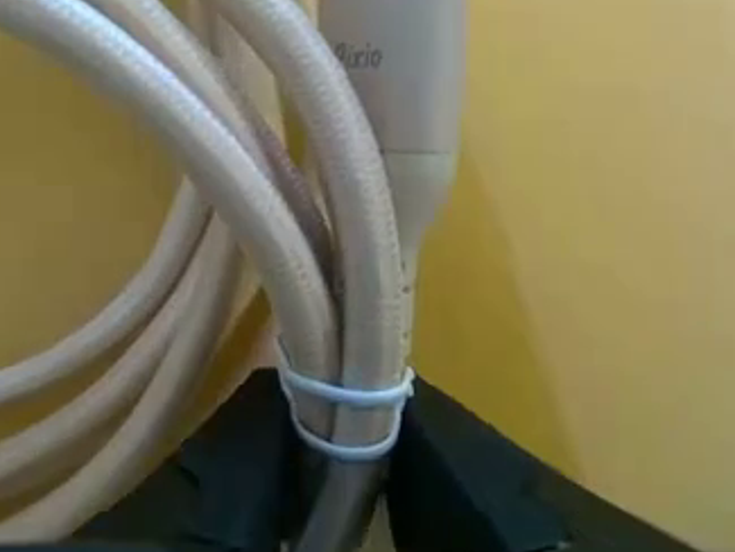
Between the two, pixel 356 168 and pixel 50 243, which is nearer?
pixel 356 168

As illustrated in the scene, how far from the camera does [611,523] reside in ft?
0.219

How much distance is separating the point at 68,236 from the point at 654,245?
0.335 feet

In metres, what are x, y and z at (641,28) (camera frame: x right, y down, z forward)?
(0.048, -0.044, 0.139)

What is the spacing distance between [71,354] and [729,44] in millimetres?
128

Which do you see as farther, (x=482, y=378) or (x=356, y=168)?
(x=482, y=378)

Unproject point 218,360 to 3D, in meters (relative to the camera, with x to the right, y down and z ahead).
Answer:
(-0.024, 0.014, 0.116)

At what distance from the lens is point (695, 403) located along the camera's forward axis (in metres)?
0.139

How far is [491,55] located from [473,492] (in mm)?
87

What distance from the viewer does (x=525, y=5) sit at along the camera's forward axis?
0.443ft

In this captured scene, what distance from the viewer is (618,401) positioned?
0.445ft

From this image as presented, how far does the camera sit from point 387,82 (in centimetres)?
9.1

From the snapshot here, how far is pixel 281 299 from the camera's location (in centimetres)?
8.5

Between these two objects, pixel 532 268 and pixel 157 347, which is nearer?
pixel 157 347

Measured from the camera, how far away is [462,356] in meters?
0.130

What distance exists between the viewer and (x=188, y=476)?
0.229ft

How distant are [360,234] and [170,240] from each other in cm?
3.8

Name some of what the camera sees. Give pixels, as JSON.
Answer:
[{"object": "thin tie band", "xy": [347, 399]}]
